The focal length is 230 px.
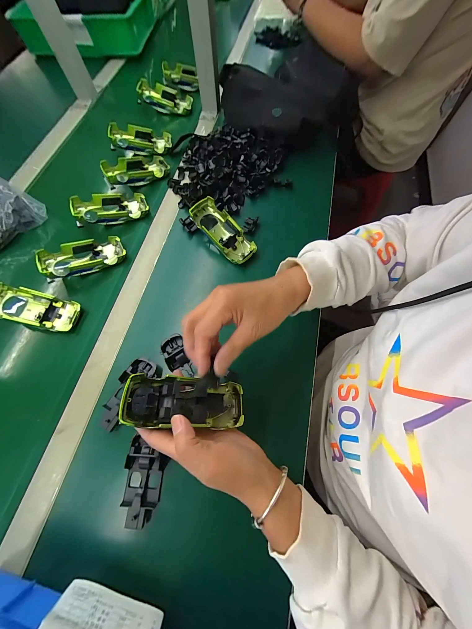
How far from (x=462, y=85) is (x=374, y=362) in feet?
3.335

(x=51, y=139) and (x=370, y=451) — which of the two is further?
(x=51, y=139)

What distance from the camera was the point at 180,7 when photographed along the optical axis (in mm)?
867

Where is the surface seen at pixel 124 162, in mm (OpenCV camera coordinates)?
(-238, -325, 486)

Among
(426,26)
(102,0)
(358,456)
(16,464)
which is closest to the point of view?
(358,456)

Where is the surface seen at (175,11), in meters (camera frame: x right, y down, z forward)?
(-0.240, -1.198, 0.897)

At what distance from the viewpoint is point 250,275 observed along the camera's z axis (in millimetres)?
417

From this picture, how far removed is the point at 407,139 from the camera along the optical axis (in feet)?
2.552

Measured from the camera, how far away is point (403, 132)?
75.9cm

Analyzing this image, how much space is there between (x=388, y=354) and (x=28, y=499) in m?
0.460

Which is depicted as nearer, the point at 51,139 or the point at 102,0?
the point at 51,139

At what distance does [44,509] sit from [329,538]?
0.334m

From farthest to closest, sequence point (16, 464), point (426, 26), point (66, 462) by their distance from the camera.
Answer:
point (426, 26)
point (16, 464)
point (66, 462)

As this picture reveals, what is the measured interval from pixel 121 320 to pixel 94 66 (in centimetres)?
97.8

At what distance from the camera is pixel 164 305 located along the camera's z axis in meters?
0.383

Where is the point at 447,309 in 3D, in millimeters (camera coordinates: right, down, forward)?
(183, -4, 197)

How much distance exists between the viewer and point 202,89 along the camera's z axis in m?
0.534

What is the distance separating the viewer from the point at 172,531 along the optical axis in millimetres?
307

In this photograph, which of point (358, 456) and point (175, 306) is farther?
point (175, 306)

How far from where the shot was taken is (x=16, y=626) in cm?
19.6

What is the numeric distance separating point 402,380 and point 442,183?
5.576 feet

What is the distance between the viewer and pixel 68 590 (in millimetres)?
227

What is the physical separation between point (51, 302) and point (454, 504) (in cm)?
52.9
